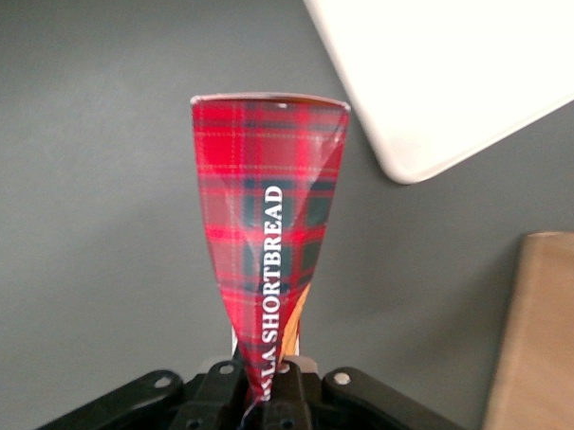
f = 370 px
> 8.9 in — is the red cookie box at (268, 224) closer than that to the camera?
yes
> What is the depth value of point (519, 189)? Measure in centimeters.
38.9 cm
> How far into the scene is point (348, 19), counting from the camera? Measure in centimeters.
33.6 cm
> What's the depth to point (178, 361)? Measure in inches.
15.6 in
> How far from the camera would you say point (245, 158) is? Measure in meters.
0.093 m
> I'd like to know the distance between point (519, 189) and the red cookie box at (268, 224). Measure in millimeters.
388 mm
